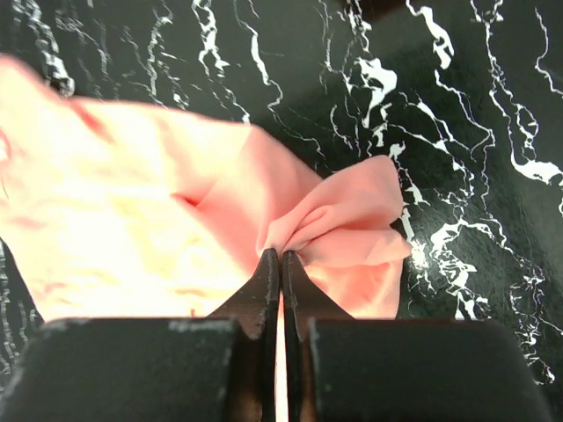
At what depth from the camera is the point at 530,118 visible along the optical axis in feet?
0.82

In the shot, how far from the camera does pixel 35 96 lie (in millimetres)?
363

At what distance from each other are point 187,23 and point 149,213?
0.19 m

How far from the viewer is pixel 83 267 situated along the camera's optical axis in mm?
377

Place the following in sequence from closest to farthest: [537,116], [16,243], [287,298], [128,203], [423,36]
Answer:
[287,298] → [537,116] → [423,36] → [128,203] → [16,243]

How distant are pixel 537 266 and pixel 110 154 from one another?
0.38 metres

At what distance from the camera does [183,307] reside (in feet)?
1.13

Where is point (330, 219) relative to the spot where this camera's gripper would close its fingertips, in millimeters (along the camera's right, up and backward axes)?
(25, 17, -24)

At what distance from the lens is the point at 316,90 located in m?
0.30

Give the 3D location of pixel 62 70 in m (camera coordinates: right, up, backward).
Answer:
(-0.256, 0.166, -0.392)

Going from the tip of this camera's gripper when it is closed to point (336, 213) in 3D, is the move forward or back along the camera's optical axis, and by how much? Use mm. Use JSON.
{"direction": "forward", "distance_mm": 28}

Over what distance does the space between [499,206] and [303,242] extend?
183mm

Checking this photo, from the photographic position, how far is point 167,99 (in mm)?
349

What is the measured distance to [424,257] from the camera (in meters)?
0.28

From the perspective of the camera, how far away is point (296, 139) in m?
0.31

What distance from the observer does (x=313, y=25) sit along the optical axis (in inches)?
11.77

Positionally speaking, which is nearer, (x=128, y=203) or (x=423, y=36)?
(x=423, y=36)

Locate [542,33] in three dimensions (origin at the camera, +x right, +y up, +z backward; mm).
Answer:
(186, 131, -247)

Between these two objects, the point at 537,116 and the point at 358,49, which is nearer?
the point at 537,116

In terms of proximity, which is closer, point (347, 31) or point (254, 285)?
point (254, 285)

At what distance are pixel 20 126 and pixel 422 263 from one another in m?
0.44

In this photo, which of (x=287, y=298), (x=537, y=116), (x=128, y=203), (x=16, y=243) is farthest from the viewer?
(x=16, y=243)

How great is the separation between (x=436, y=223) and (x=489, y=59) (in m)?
0.13

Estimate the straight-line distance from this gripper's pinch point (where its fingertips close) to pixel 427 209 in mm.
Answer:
173

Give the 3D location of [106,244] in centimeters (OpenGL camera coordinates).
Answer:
(-18.9, -3.2, -36.2)

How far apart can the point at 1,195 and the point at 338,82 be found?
40.3cm

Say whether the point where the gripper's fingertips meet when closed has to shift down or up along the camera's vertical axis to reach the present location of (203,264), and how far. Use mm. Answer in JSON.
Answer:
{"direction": "down", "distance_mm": 25}
